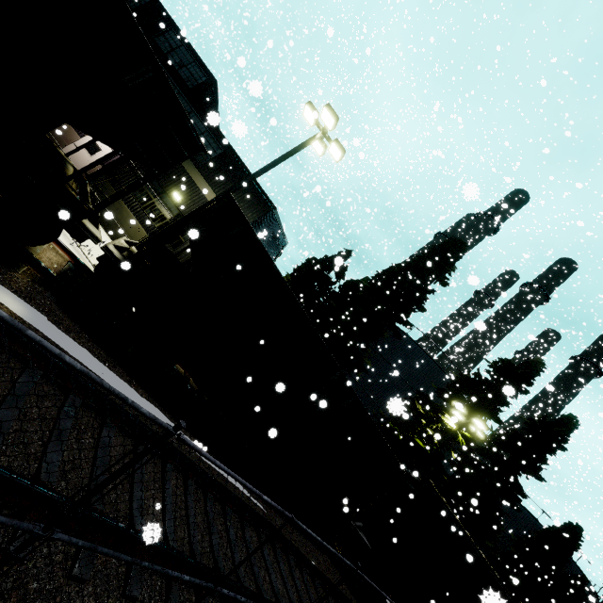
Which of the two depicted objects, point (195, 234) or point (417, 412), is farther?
point (417, 412)

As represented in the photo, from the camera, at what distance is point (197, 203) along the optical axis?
1566cm

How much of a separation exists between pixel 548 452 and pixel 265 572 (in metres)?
22.1

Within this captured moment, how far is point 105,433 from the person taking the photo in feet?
16.0

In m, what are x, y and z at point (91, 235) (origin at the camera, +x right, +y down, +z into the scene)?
(-4.30, -1.36, 6.18)

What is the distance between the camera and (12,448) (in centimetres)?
343

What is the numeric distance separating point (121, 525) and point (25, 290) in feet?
15.5

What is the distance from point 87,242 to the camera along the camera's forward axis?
11.2 meters

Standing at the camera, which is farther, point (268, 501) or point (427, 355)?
point (427, 355)

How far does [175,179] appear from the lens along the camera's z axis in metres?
15.6

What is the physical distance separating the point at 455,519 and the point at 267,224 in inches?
678

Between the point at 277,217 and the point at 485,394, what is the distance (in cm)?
1716

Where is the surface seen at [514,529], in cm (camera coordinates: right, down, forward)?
(2040, 2176, 2883)

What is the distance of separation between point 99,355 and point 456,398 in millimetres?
18840

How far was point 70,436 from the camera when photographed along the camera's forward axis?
169 inches

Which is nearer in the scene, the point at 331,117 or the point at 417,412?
the point at 331,117

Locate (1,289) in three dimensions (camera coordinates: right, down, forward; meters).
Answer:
(-5.18, -0.20, 5.20)

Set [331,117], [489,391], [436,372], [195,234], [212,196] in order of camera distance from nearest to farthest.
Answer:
1. [195,234]
2. [331,117]
3. [212,196]
4. [489,391]
5. [436,372]

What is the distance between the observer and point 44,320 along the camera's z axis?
5.73 meters

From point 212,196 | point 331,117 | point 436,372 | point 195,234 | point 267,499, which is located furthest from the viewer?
point 436,372

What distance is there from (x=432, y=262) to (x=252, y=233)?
18.4 m

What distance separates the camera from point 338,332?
71.7 ft

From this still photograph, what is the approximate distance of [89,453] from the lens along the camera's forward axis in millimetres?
4406
